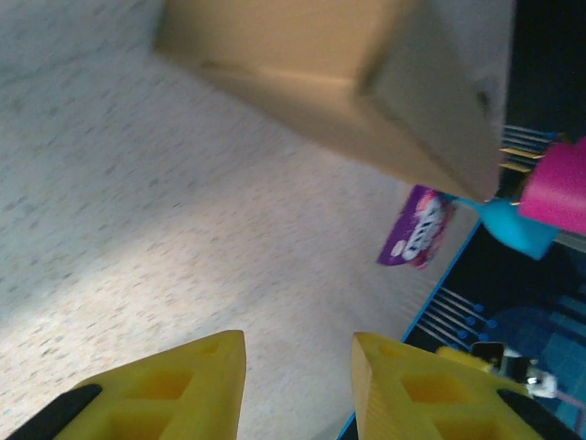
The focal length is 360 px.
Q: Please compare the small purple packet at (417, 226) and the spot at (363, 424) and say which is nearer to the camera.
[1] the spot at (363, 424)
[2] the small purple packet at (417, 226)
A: [1]
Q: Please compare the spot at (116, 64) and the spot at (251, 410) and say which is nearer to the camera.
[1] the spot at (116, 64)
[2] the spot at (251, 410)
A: [1]
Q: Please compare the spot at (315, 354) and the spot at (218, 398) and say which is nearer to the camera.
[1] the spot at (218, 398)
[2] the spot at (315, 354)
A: [1]
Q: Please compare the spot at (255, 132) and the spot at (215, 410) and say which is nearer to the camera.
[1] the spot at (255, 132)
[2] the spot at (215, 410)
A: [2]
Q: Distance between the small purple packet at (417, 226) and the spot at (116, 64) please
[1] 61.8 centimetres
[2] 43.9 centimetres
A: [2]
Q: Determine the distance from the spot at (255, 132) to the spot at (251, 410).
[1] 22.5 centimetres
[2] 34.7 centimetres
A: [2]
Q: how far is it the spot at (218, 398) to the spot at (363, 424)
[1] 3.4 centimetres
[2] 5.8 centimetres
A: [1]
